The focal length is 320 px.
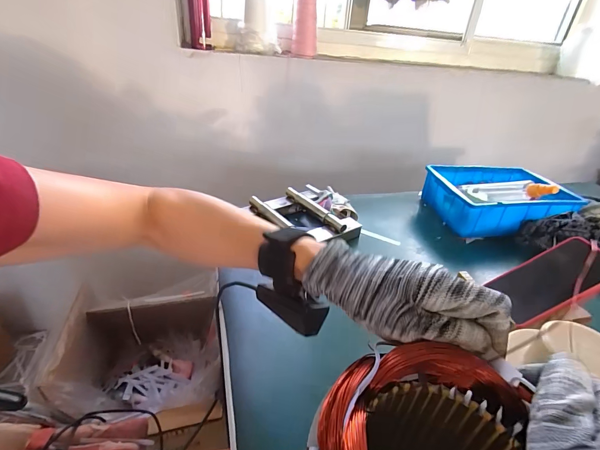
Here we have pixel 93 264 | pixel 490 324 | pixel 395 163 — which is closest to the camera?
pixel 490 324

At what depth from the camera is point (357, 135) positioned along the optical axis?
1.110 m

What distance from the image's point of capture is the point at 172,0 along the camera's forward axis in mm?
873

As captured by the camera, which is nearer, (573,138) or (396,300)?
(396,300)

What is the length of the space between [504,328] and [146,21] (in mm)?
1241

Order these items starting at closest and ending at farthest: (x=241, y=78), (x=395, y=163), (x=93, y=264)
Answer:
(x=241, y=78) → (x=93, y=264) → (x=395, y=163)

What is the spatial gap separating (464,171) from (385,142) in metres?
0.416

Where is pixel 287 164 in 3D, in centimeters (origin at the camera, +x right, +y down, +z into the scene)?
(-3.9, -19.6, 105.4)

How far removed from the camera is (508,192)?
61.0cm

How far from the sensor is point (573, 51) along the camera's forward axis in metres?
1.135

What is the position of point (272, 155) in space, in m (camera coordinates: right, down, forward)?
(-0.086, -0.222, 1.029)

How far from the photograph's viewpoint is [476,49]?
113.3cm

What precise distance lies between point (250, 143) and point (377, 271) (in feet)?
2.767

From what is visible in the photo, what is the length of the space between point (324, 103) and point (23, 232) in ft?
2.925

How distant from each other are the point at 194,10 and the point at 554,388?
1011 mm

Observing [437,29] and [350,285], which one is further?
[437,29]

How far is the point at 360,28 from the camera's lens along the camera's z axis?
103.1 cm

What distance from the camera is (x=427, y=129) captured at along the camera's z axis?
1124mm

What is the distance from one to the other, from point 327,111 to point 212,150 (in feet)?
1.237

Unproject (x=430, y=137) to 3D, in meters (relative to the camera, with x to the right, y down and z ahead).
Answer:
(0.469, -0.312, 1.149)

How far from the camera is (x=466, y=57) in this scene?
1.140m

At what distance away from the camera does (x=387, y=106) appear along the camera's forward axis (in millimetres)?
1061

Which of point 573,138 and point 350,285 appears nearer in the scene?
point 350,285
